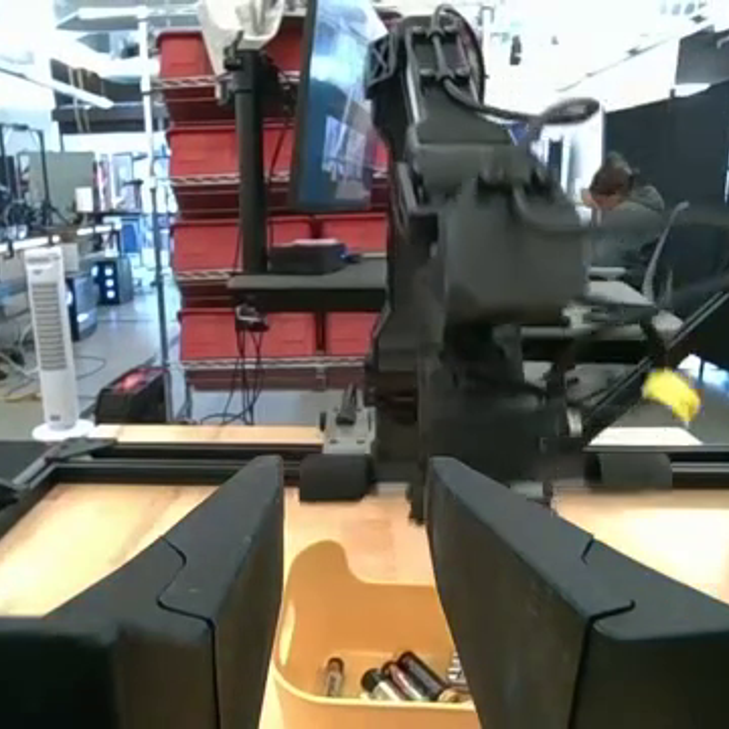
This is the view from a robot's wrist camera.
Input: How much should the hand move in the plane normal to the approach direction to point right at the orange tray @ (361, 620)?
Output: 2.4 centimetres to the right, 23.3 centimetres down.
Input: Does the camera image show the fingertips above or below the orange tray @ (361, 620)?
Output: Above.
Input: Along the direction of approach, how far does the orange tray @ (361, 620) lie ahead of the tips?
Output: 23.7 centimetres.
